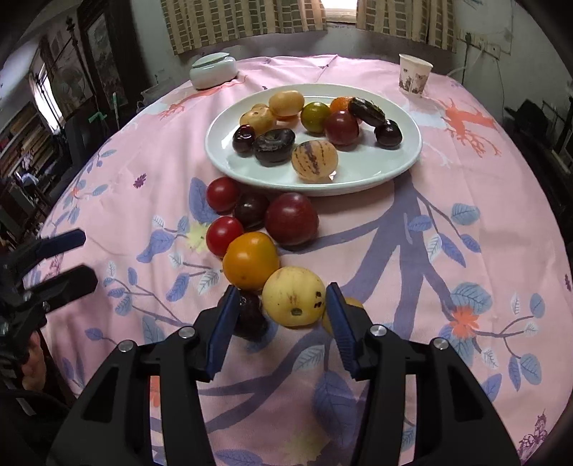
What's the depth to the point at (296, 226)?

15.2 cm

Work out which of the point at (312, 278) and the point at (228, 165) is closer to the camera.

the point at (312, 278)

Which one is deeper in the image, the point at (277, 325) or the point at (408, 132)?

the point at (408, 132)

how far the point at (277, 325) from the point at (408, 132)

24.7 cm

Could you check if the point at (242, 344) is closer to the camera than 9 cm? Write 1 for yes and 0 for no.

0

